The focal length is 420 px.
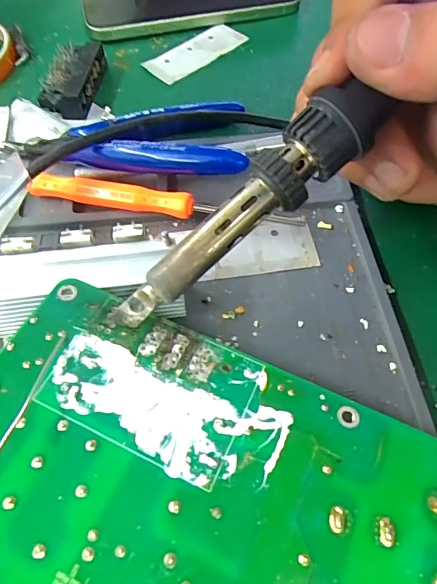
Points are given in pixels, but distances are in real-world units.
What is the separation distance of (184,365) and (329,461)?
0.153ft

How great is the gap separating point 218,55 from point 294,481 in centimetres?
25.7

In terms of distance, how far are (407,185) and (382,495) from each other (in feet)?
0.299

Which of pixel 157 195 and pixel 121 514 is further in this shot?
pixel 157 195

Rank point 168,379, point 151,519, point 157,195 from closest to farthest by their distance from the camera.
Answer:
point 151,519, point 168,379, point 157,195

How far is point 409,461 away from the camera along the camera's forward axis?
111 mm

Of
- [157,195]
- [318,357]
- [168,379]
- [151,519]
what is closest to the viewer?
[151,519]

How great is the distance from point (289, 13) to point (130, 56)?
0.373ft

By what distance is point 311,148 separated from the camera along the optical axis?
4.60 inches

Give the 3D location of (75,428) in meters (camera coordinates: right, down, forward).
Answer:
(-0.038, 0.036, 0.111)

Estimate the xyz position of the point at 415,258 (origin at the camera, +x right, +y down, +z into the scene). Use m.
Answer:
(0.086, -0.015, 0.185)

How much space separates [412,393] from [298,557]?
0.077 metres

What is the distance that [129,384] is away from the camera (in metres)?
0.119

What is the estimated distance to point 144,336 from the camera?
0.128 meters

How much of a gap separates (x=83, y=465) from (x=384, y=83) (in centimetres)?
12.5

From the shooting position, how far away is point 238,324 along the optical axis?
6.57 inches

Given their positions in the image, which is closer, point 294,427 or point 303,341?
point 294,427

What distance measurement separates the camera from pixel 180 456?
10.9 centimetres

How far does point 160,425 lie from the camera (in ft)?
0.369

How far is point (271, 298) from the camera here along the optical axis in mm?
173

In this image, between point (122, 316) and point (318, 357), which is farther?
point (318, 357)

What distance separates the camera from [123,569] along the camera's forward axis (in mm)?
94

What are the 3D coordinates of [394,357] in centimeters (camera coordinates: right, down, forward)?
(6.5, 2.4, 15.7)
